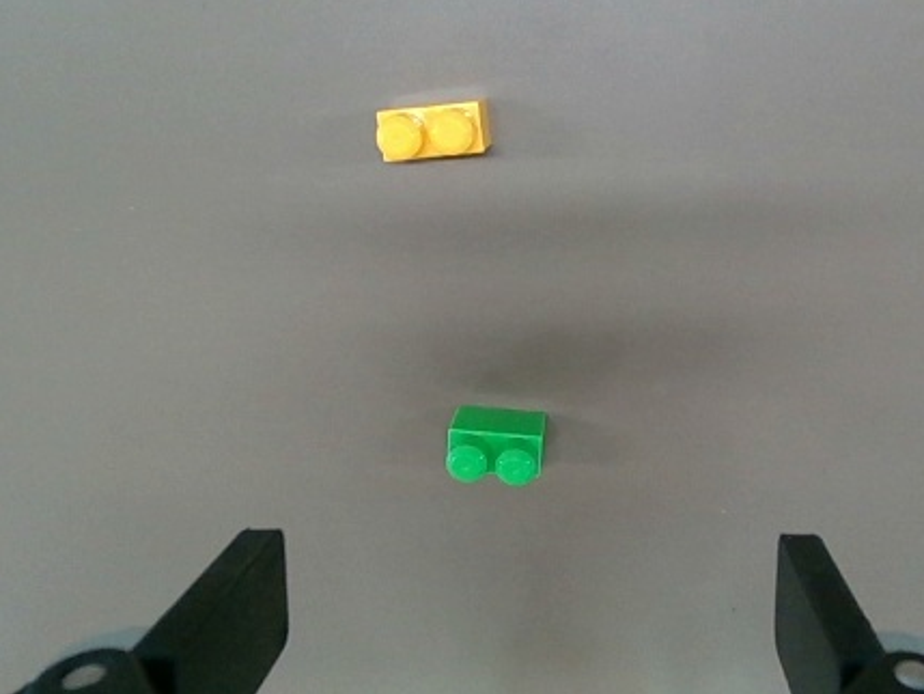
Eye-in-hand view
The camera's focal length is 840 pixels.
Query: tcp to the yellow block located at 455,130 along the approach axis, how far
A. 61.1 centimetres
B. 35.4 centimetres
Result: B
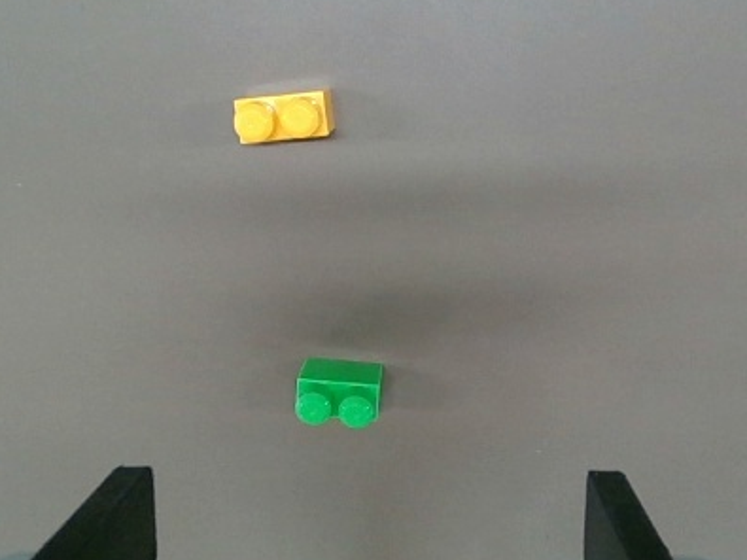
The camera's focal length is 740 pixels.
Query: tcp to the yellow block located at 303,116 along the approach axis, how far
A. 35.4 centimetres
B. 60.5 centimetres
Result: A
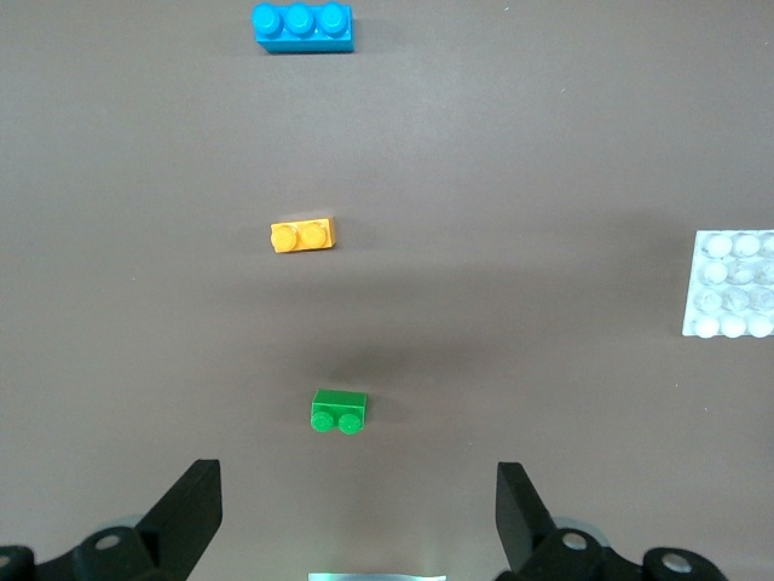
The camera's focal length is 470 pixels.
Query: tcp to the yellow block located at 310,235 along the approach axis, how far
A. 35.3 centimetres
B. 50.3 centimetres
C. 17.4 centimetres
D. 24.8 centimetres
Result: A
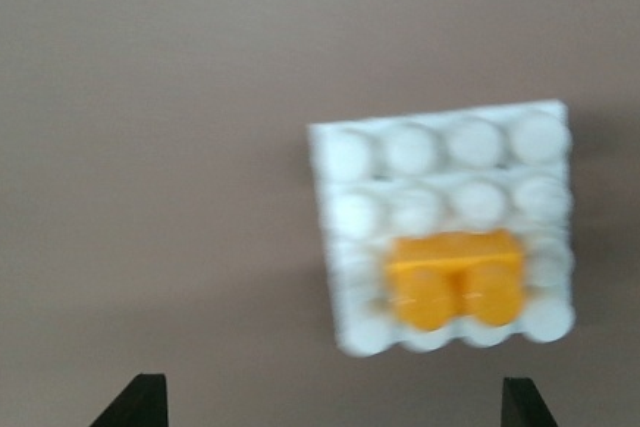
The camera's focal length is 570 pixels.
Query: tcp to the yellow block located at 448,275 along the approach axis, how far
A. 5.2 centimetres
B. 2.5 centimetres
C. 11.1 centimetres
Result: C
